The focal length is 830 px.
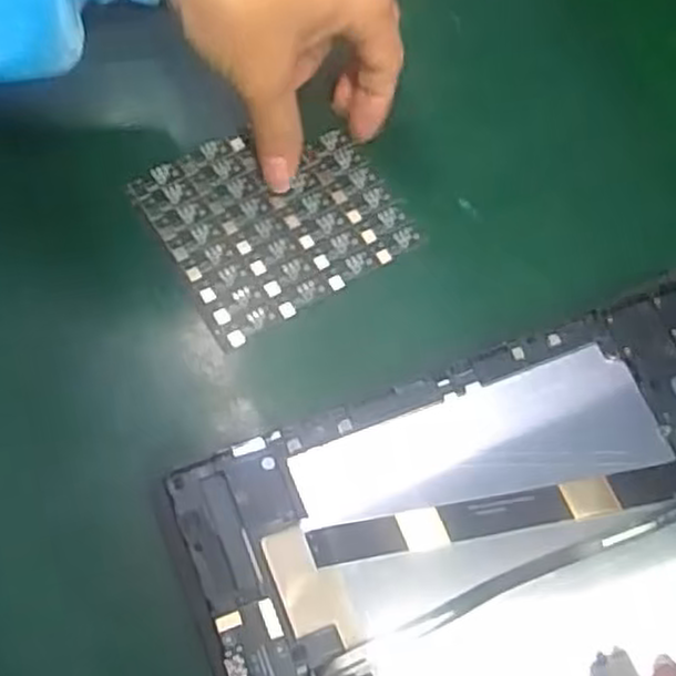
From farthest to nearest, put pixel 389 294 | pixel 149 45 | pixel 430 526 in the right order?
pixel 149 45, pixel 389 294, pixel 430 526

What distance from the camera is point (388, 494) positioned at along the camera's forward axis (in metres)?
0.299

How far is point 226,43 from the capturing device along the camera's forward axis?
313 millimetres

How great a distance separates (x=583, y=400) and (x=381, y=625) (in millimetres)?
116

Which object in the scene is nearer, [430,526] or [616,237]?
[430,526]

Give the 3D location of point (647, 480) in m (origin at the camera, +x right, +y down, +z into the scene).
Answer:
(0.115, 0.053, 0.300)

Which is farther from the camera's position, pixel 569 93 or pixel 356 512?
pixel 569 93

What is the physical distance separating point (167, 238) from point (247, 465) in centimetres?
11.9

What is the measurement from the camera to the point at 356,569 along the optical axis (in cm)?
28.6

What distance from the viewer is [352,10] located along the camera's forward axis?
0.322m

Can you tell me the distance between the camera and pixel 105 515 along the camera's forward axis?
318mm

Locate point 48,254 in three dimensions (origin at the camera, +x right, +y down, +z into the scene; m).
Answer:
(-0.125, -0.035, 0.363)

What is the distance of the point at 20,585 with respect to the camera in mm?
307

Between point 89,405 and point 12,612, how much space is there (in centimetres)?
8.4

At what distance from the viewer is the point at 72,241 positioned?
36.6 cm

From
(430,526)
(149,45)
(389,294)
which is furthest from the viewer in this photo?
(149,45)

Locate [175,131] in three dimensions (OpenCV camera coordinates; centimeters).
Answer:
(-7.3, -9.2, 38.5)

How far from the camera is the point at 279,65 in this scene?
32.5cm

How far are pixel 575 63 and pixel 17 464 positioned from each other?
0.315m

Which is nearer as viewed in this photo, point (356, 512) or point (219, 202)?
point (356, 512)

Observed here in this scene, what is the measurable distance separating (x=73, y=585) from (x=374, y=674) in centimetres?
12.1

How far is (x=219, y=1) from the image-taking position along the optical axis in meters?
0.297

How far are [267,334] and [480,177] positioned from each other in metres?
0.124
